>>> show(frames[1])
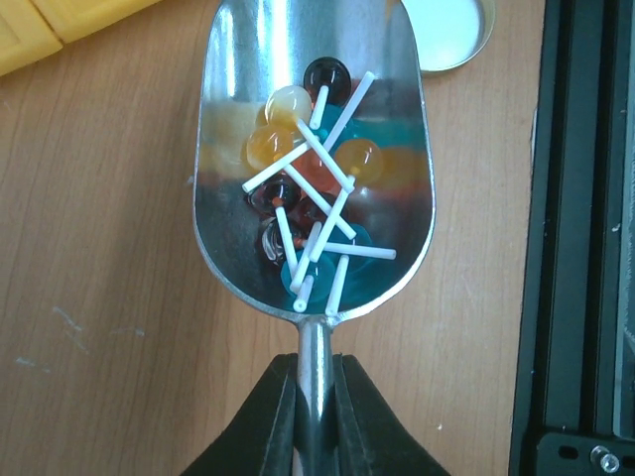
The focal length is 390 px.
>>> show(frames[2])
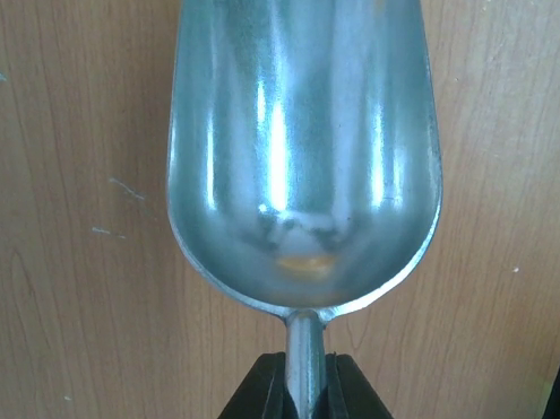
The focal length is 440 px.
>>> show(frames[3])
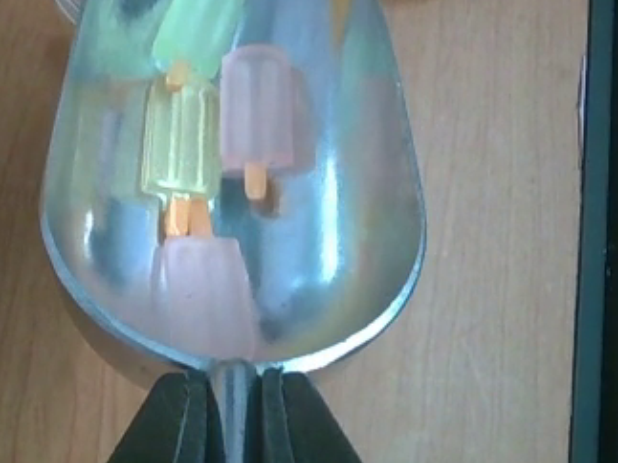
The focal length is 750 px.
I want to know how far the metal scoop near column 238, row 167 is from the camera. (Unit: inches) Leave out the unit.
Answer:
4.8
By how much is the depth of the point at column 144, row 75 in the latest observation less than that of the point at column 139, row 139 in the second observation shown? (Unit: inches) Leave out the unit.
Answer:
4.3
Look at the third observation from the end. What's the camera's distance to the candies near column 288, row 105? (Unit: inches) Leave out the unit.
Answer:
6.2
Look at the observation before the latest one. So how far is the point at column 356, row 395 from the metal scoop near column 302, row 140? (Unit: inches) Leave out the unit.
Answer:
2.8
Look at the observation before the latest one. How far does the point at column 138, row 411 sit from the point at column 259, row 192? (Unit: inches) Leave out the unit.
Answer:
9.4
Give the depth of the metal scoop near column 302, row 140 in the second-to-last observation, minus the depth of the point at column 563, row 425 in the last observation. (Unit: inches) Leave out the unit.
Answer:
-5.0
